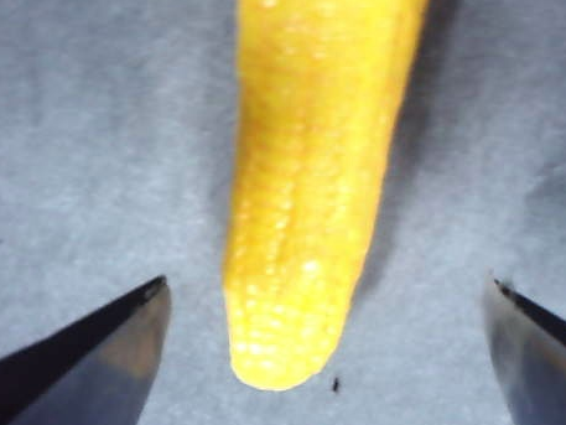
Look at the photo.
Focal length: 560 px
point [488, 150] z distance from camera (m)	0.144
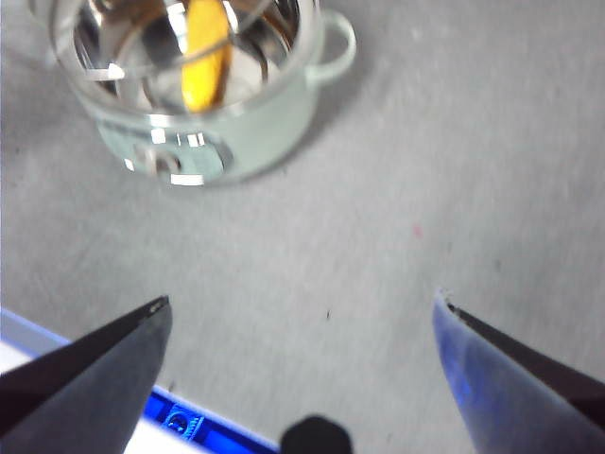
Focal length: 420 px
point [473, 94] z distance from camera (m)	0.515
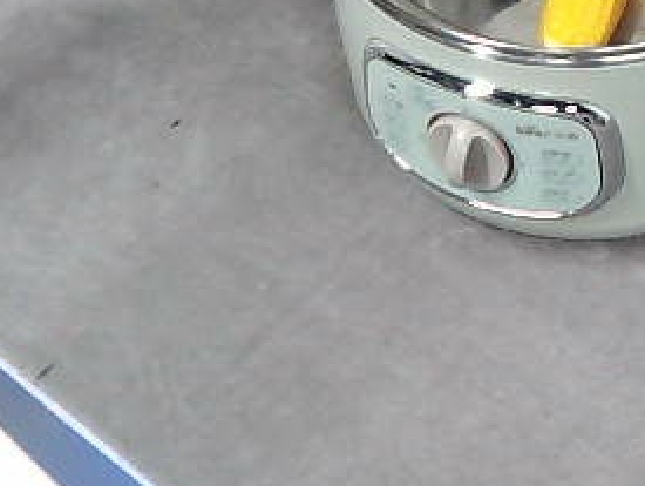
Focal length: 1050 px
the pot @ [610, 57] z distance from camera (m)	0.386
